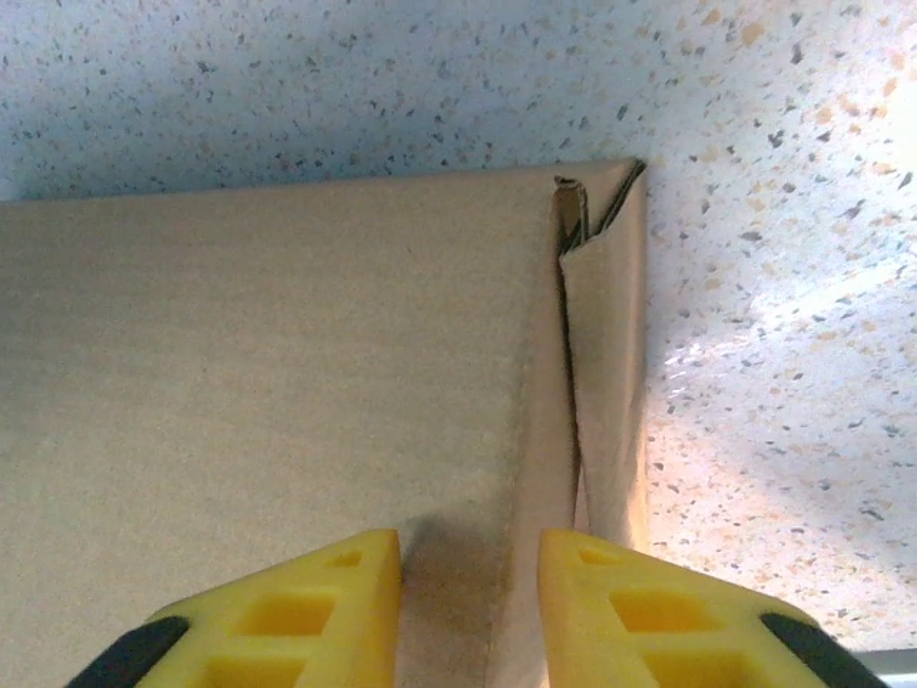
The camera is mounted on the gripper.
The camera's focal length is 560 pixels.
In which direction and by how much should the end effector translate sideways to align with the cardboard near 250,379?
That's 4.7 centimetres to the left.
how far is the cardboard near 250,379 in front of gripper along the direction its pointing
3.7 centimetres more.
